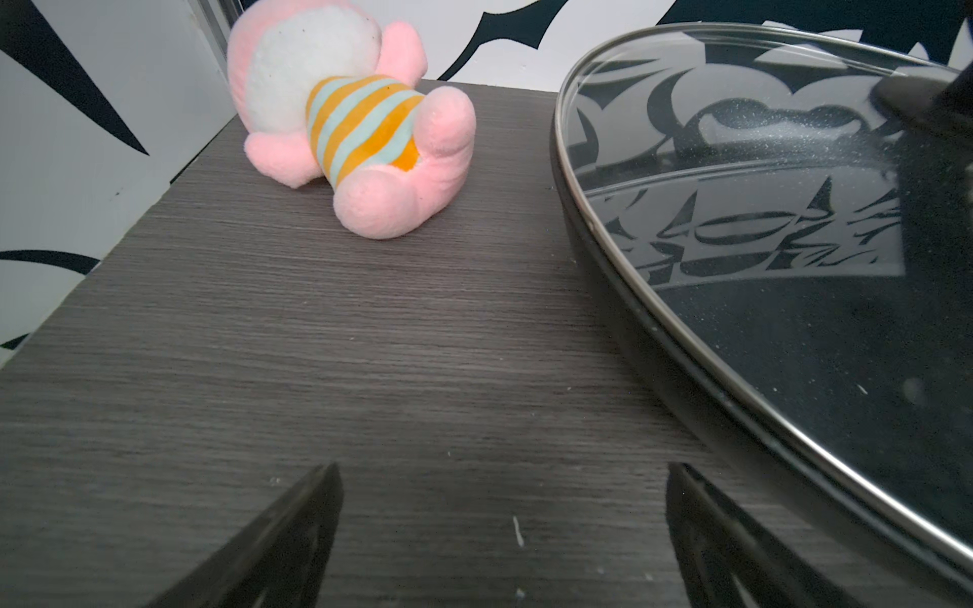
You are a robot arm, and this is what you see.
How much lateral travel brings the tool tip in line with the pink plush toy @ 358,131?

77 mm to the left

Looking at the wrist camera feed, what's the up/down separation between the pink plush toy @ 358,131 and the gripper's pointing line?

78 mm up

How much more forward travel do the fingers need to be level with the pink plush toy @ 358,131?

Roughly 145 mm

